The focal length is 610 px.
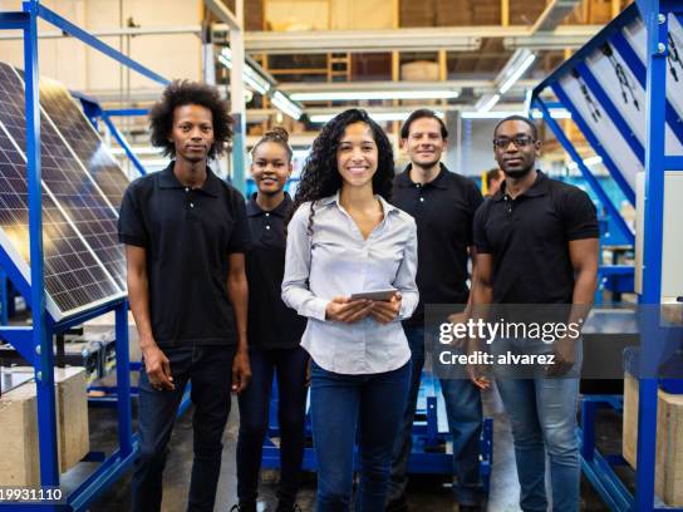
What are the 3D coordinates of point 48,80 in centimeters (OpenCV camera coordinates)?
(-189, -113, 399)

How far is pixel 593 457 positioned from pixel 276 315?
2.05 metres

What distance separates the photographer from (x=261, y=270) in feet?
8.50

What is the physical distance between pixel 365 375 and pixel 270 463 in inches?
66.5

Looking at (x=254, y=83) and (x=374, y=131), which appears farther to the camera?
(x=254, y=83)

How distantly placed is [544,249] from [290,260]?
1.00m

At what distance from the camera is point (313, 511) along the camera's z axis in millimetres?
3066

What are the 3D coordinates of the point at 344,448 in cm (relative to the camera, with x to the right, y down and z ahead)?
(1, 61, 193)

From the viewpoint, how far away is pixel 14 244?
2505 millimetres

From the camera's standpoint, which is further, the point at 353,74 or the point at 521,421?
the point at 353,74

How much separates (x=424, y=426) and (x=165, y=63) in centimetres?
719

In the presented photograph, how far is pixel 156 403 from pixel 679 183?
2.17 meters

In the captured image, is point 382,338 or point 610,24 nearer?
point 382,338

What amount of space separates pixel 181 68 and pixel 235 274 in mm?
7295

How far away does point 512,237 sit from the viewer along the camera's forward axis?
2.40m

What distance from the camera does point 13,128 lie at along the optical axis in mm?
3115

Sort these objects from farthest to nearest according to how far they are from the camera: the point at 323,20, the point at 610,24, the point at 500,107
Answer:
the point at 500,107 → the point at 323,20 → the point at 610,24

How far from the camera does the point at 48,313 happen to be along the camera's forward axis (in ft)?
8.00

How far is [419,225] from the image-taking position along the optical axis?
277 cm

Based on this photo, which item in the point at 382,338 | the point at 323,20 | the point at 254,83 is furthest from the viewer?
the point at 323,20

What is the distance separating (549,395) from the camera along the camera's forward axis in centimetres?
233

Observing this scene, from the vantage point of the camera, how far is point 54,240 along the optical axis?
2843 mm

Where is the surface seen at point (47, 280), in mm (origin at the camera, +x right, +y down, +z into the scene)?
(-1208, 100, 2534)
